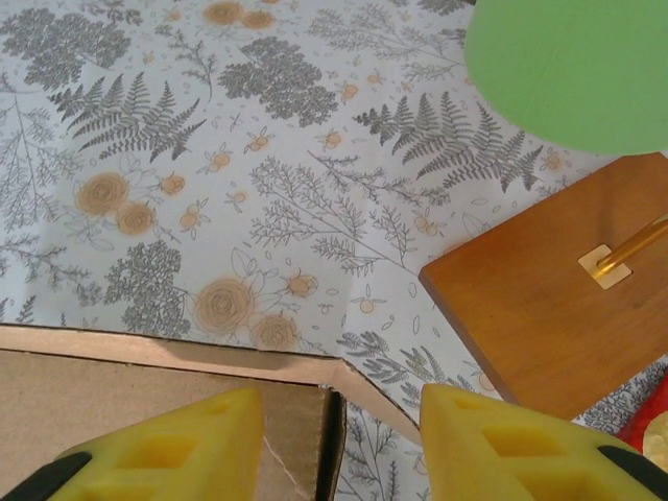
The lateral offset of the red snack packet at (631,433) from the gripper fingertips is sixteen centimetres to the right.
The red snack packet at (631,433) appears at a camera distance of twenty-two centimetres.
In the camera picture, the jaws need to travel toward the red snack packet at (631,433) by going down.
